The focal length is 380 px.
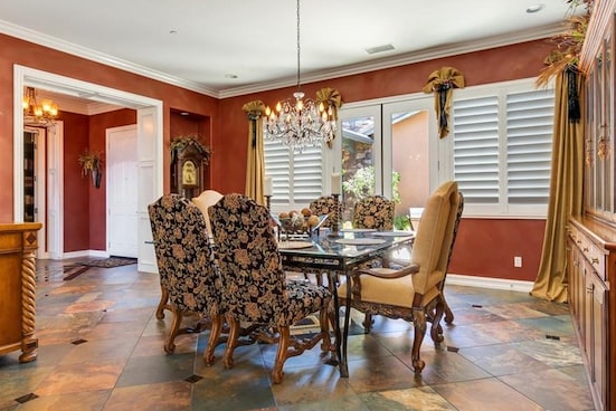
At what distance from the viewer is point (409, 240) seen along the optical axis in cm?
326

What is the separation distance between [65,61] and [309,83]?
3209 millimetres

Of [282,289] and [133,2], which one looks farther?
[133,2]

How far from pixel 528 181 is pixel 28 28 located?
19.1 feet

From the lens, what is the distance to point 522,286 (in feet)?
14.5

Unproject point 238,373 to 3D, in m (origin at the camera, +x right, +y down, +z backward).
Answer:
(-0.45, 1.09, -2.45)

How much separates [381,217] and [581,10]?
2833mm

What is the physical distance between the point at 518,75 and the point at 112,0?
14.3 ft

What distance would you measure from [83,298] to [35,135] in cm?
467

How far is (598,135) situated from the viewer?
9.78 feet

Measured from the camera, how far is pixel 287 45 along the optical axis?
15.4 feet

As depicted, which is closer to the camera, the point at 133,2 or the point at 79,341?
the point at 79,341

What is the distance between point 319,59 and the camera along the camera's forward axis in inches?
205

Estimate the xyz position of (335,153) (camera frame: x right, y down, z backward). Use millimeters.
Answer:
(419, -775, -5682)

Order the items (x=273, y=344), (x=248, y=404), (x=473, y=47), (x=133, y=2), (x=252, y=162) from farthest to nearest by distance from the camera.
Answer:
(x=252, y=162), (x=473, y=47), (x=133, y=2), (x=273, y=344), (x=248, y=404)

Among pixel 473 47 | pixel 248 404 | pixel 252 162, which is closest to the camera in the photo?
pixel 248 404

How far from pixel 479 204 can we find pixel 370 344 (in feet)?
8.68

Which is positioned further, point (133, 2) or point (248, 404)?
point (133, 2)

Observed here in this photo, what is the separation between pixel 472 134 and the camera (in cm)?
468

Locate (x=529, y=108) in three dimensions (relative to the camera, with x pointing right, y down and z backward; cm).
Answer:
(255, -111, -436)

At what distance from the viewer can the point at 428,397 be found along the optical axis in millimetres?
2104

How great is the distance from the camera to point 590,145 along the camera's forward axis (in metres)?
3.38

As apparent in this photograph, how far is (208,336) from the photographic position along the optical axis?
3184 millimetres
